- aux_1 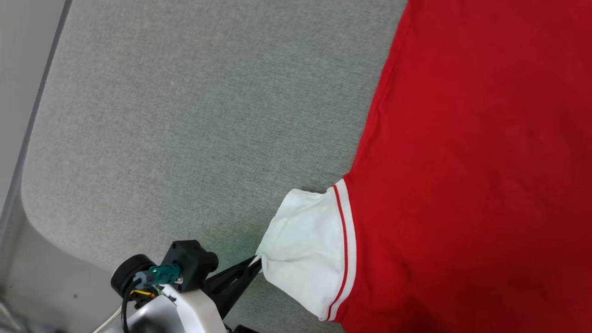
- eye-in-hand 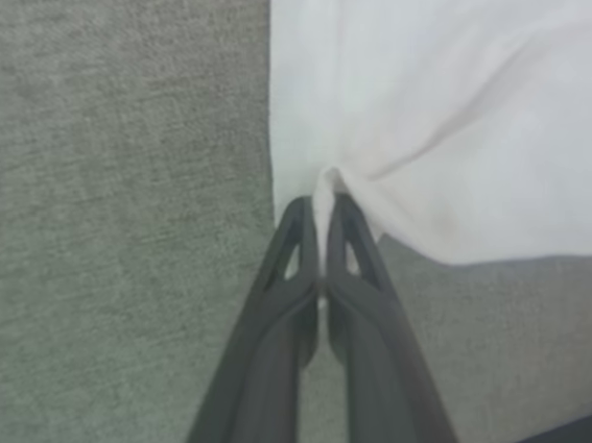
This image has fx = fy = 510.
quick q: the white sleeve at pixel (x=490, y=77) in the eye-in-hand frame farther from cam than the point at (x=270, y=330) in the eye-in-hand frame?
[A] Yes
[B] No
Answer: A
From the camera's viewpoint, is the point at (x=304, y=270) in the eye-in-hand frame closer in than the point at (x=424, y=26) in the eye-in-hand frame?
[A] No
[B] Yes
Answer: B
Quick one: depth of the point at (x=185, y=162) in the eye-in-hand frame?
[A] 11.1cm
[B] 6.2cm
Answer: A
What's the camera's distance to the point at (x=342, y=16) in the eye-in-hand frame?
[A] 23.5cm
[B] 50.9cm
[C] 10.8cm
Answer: C
